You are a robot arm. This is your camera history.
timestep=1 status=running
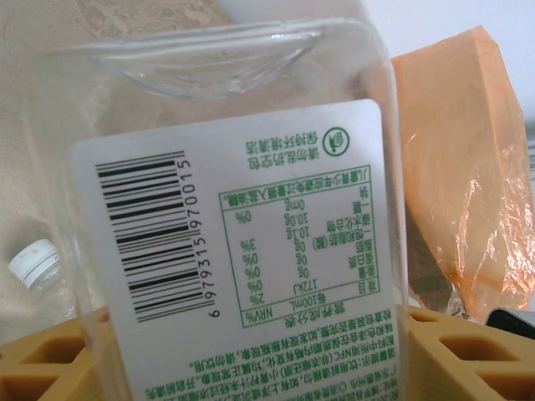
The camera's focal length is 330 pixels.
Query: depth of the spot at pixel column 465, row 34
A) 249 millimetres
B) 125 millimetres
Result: A)
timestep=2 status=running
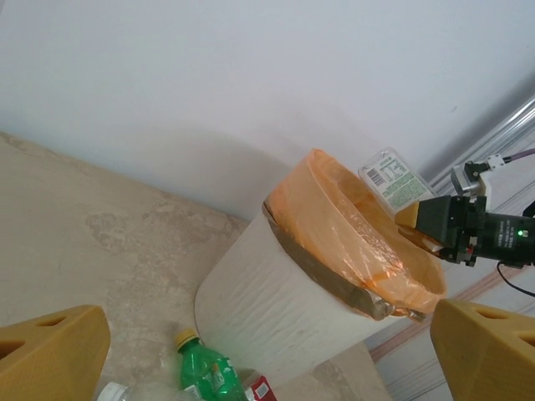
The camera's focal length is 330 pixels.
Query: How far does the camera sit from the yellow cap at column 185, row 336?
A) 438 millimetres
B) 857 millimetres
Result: A)
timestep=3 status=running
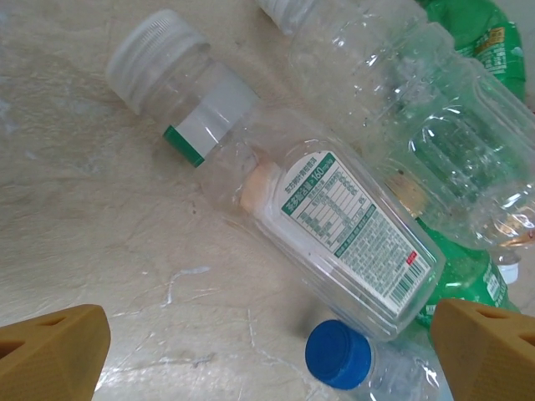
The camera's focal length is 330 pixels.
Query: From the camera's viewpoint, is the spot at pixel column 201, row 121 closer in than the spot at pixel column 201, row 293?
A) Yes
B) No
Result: A)
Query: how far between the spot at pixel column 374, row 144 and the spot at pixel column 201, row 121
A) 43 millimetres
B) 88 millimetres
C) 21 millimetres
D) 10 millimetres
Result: B)
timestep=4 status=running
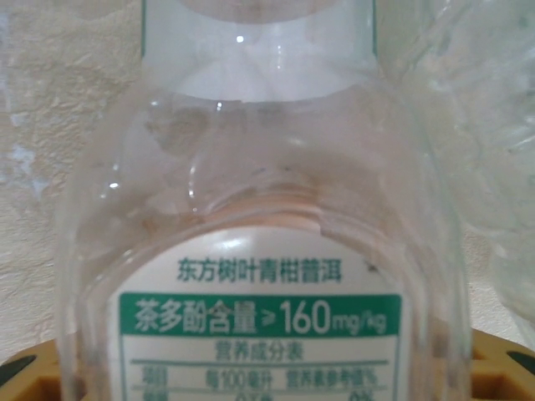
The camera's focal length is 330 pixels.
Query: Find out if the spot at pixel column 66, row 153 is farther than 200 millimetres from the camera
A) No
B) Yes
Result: A)
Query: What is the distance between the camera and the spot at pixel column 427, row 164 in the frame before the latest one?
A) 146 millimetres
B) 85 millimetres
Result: A)
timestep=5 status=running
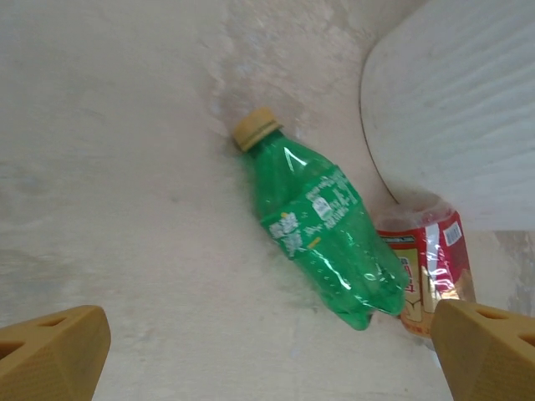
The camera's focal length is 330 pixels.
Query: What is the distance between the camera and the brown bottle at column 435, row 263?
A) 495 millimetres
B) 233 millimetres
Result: B)
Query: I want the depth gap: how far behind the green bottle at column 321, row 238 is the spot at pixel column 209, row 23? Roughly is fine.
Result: 30 millimetres
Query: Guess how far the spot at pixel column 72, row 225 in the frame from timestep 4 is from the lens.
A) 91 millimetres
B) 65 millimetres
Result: A)
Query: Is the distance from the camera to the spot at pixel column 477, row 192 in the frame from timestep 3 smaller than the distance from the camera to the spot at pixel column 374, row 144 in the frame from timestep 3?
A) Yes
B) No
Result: A)
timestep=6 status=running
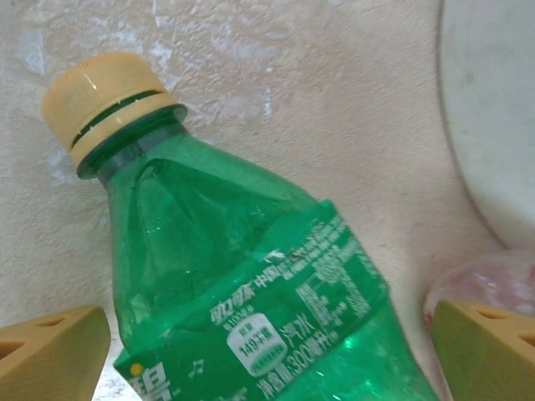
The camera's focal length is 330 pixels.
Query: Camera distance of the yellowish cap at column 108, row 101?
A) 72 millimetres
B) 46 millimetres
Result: A)
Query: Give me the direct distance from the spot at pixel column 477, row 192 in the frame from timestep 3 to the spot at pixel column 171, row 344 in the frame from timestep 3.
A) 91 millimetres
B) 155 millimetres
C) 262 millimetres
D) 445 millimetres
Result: B)
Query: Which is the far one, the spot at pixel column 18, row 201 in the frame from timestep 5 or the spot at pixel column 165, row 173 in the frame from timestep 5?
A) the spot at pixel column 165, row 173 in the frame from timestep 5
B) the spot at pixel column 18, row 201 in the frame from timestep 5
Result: A)
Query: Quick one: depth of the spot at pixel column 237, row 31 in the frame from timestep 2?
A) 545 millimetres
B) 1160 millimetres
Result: A)
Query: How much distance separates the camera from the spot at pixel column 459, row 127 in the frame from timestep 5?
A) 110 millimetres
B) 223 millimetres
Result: B)
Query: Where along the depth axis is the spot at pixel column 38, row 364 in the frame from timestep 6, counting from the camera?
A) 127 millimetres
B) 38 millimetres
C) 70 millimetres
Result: C)
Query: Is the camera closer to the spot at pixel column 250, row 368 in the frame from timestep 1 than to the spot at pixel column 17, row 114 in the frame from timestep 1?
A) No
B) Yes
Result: B)
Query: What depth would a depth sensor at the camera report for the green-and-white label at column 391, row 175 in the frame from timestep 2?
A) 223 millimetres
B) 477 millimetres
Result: B)
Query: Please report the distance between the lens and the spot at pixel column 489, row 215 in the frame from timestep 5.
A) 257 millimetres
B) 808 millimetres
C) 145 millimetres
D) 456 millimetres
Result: A)
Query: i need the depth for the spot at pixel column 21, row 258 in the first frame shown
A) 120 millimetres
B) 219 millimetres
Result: B)
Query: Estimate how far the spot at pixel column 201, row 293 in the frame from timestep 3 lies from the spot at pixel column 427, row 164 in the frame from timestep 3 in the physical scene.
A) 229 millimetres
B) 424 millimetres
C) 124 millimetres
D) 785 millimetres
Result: C)
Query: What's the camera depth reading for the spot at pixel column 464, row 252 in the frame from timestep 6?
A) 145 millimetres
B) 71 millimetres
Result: A)
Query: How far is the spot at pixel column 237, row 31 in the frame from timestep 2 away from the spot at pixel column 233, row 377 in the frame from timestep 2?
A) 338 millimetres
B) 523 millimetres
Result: B)
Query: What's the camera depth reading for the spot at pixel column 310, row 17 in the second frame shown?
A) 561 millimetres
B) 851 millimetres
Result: A)
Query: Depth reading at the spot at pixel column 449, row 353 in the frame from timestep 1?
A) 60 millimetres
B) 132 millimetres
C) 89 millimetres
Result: A)
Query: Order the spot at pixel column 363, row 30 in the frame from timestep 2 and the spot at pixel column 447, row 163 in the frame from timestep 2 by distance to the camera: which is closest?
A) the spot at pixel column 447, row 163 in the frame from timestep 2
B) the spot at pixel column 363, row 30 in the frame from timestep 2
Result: B)
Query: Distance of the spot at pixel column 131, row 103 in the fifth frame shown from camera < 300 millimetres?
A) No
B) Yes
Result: B)
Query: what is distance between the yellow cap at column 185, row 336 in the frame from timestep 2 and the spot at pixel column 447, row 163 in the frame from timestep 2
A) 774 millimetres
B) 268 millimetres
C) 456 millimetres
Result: A)
